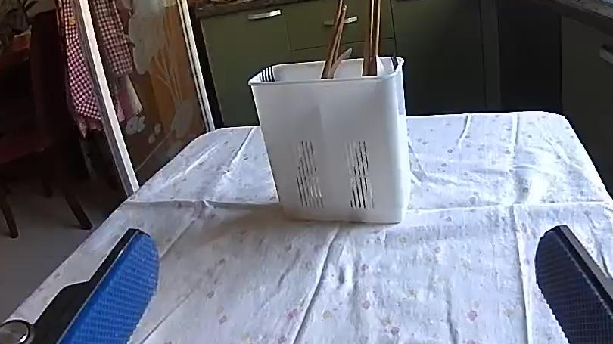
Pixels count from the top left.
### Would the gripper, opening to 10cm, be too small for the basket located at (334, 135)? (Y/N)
Y.

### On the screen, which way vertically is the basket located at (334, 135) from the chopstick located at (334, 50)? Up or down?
Down.

